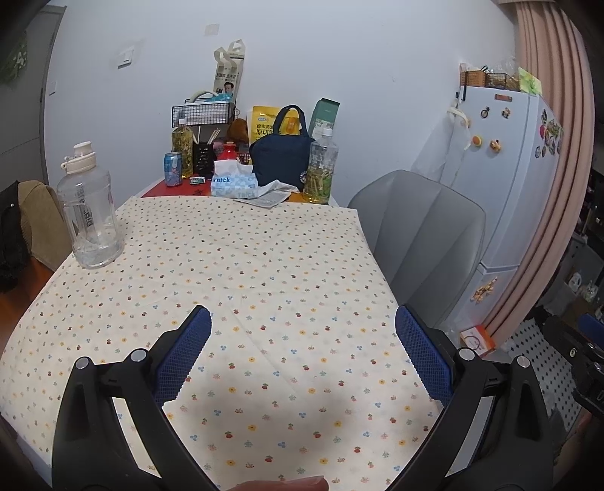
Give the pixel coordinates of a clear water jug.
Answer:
(91, 212)

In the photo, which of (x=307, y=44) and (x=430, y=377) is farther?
(x=307, y=44)

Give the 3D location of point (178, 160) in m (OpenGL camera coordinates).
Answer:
(-0.417, 0.275, -0.677)

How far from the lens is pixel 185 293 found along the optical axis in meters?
0.322

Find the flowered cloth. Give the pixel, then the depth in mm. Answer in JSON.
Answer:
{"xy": [242, 272], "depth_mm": 389}

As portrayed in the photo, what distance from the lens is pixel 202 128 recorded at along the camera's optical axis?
2.688 ft

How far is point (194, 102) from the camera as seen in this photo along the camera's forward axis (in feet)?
2.573

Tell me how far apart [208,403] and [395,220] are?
2.348ft

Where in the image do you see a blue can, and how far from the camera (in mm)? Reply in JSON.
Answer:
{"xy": [173, 170], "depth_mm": 677}

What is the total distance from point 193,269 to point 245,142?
0.729m

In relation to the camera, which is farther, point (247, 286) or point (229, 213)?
point (229, 213)

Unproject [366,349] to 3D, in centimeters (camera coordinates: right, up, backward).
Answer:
(8.9, -14.7, -28.6)

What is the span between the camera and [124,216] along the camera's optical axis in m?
0.486

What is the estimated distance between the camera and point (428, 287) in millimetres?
592

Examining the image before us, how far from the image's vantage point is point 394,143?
105.9 cm

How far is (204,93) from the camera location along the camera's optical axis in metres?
0.792

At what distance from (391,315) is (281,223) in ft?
1.120

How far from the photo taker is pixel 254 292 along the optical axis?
35.0 centimetres

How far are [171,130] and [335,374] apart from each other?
1.136m

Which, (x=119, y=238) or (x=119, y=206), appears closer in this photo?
(x=119, y=238)
